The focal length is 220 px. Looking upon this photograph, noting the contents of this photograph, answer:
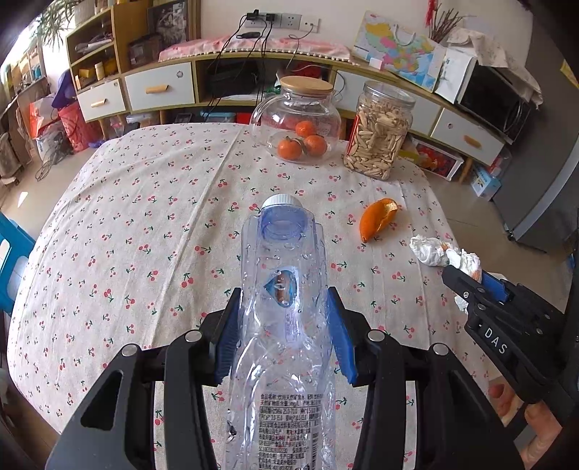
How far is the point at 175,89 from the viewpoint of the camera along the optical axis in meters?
0.698

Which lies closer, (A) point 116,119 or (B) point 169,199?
(B) point 169,199

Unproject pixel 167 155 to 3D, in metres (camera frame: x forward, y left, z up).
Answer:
(0.334, 0.207, 0.147)

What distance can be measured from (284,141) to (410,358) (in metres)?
0.331

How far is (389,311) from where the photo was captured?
221mm

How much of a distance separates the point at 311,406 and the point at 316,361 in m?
0.021

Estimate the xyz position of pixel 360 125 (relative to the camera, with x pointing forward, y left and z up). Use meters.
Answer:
(0.291, -0.113, 0.170)

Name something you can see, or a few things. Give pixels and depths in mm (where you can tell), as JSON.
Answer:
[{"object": "cherry-print tablecloth", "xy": [145, 217], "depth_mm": 262}, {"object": "peel", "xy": [378, 219], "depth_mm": 273}, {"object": "crushed clear plastic bottle", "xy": [286, 253]}, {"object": "glass jug", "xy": [297, 119]}]

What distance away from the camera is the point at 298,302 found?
0.099 m

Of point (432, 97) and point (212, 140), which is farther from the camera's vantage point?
point (432, 97)

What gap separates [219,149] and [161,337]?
30.3 centimetres

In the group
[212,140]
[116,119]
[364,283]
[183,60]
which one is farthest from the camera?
[116,119]

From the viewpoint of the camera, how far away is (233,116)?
33.21 inches

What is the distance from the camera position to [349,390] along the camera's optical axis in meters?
0.172

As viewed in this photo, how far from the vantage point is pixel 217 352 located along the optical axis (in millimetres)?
71

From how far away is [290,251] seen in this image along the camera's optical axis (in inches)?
4.50

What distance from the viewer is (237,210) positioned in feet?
0.936

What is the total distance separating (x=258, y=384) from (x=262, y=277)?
50 millimetres
